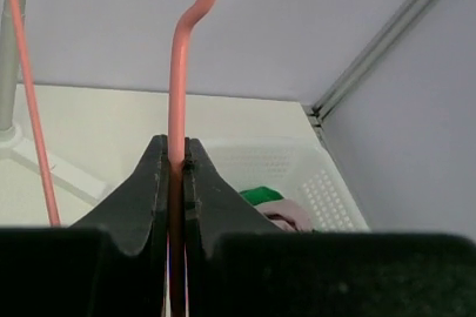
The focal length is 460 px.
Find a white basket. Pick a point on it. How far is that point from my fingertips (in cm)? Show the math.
Where the fingertips would meet: at (181, 153), depth ≈ 14.9 cm
White basket: at (288, 166), depth ≈ 77.7 cm
Ahead = object depth - fingertip depth = 77.7 - 14.9 = 62.8 cm
Right of the fingertips ≈ 17.3 cm
Down from the fingertips ≈ 10.4 cm
Distance = √(ahead² + right² + down²) = √(62.8² + 17.3² + 10.4²) = 66.0 cm
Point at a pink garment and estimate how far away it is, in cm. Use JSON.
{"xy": [286, 213], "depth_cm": 62.5}
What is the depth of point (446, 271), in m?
0.033
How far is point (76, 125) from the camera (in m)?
0.738
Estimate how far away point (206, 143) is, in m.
0.680
